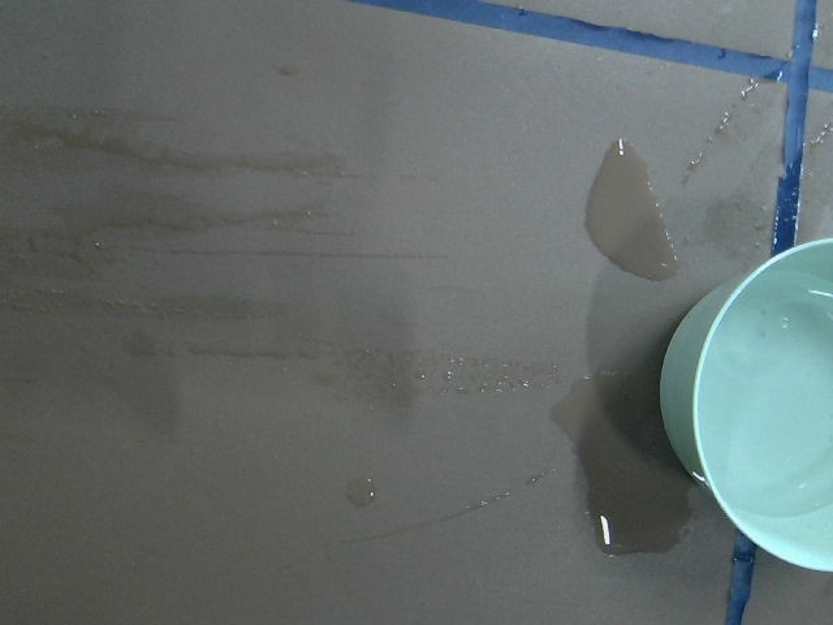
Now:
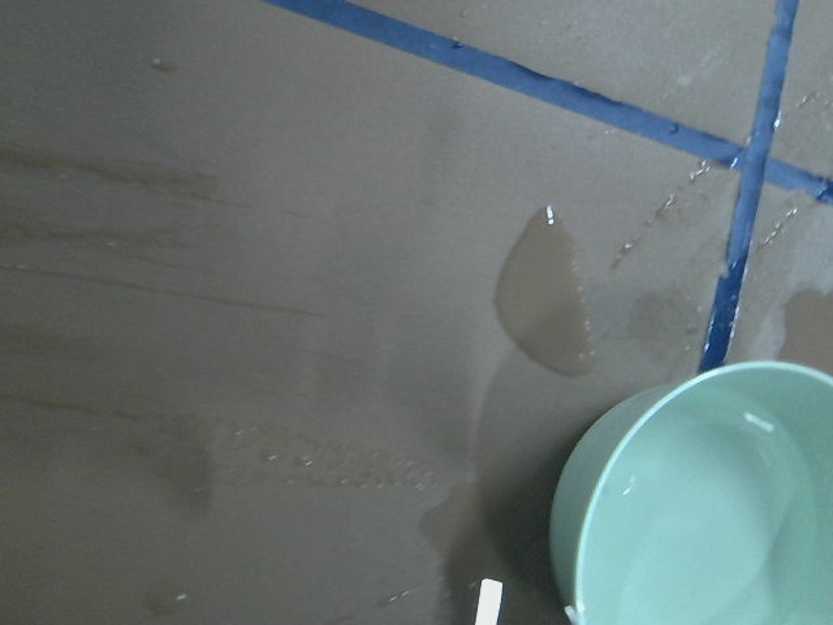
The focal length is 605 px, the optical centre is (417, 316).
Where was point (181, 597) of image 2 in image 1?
[372, 493]
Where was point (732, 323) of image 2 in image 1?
[795, 217]
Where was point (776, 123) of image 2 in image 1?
[814, 34]
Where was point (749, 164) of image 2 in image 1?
[793, 75]
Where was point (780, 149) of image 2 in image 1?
[820, 56]
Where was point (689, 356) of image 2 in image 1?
[760, 250]
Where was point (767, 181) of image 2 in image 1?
[812, 88]
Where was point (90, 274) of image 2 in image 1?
[262, 248]
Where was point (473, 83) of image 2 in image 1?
[542, 43]
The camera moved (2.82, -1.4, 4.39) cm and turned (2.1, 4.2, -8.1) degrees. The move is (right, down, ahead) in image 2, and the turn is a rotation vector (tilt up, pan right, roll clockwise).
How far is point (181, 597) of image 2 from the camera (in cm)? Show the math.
In image 1: (372, 493)
Lens distortion: small
Without the rotation = (372, 493) rotated by (-2.1, -4.2, 8.1) degrees = (300, 508)
Parallax in x = 300 - 181 = 119 px
Pixels from centre = 300 - 417 = -117 px
Depth = (focal length * move right - pixels from centre * move ahead) / parallax = (605 * 2.82 - (-117) * 4.39) / 119 = (1706.1 - (-513.63)) / 119 = 2219.73 / 119 = 18.7 cm
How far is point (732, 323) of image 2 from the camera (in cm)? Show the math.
In image 1: (795, 217)
Lens distortion: small
Without the rotation = (795, 217) rotated by (-2.1, -4.2, 8.1) degrees = (743, 292)
Parallax in y = 292 - 323 = -31 px
Pixels from centre = 292 - 316 = -24 px
Depth = (focal length * move down - pixels from centre * move ahead) / parallax = (605 * (-1.4) - (-24) * 4.39) / (-31) = (-847 - (-105.36)) / (-31) = -741.64 / (-31) = 23.9 cm
